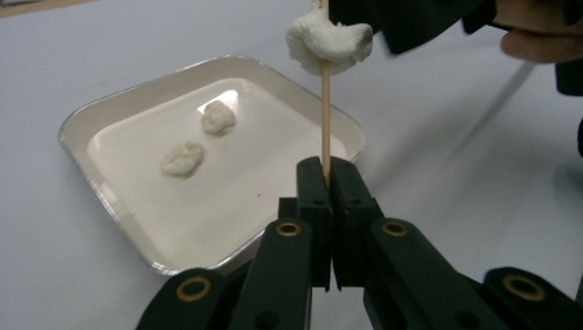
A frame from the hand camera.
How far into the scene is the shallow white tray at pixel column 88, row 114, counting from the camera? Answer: 0.195 m.
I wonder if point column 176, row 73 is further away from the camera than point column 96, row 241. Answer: Yep.
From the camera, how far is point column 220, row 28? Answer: 0.330 m.
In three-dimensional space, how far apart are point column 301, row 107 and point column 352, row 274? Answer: 0.170 m.
